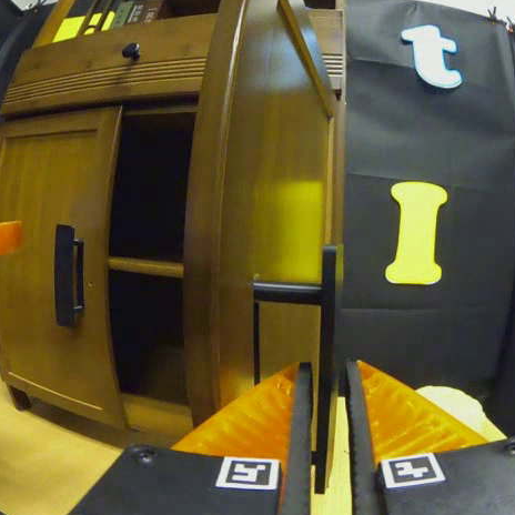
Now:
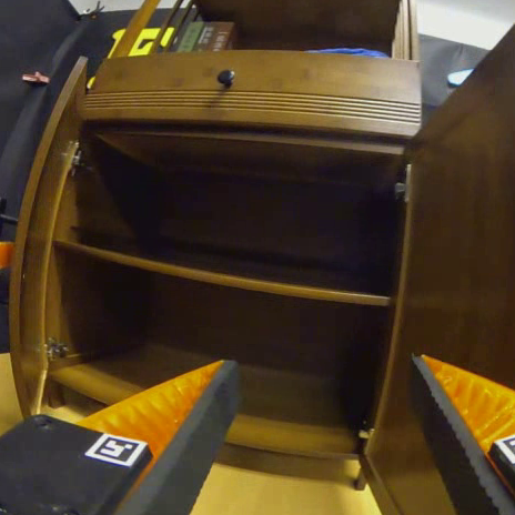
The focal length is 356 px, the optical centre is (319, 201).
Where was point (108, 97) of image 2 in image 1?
[25, 88]
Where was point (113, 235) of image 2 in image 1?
hidden
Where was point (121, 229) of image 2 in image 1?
hidden
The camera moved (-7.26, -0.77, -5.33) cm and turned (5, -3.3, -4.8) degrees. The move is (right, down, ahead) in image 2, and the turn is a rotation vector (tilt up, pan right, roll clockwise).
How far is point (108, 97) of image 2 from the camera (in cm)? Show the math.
Same point in image 1: (25, 88)
Lens distortion: too large to triangulate
Depth by eye ≈ 49.1 cm
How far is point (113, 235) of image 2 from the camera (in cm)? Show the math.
Same point in image 1: hidden, so can't triangulate
Depth by eye ≈ 63.3 cm
